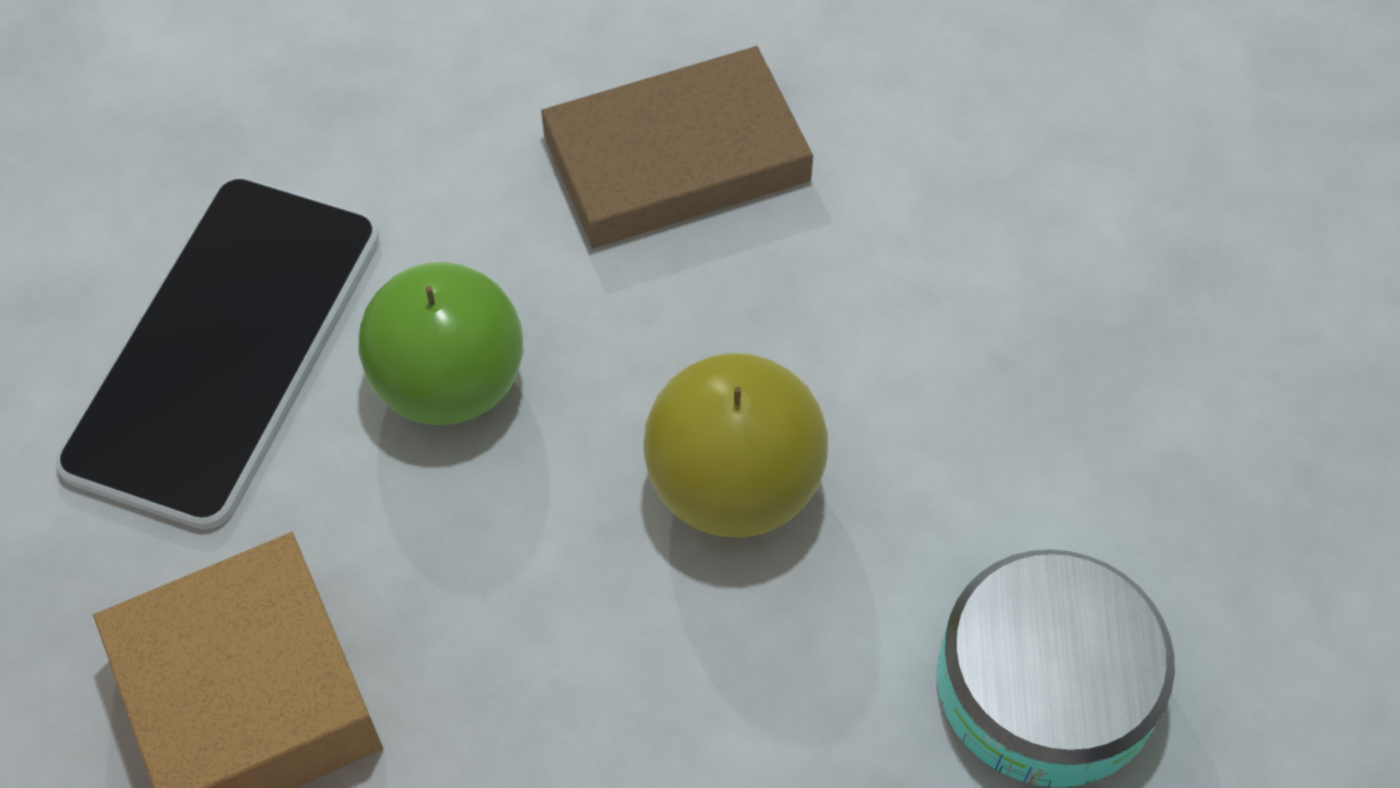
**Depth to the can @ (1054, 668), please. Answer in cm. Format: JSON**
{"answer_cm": 69.2}

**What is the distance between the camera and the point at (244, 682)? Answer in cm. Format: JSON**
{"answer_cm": 68.8}

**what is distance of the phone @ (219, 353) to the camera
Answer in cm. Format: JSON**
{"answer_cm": 79.1}

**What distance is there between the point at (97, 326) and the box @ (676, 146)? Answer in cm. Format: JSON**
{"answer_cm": 26.1}

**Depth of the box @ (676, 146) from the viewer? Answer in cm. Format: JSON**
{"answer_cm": 83.0}

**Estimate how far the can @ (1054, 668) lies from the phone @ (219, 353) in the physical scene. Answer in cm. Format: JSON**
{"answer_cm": 36.5}

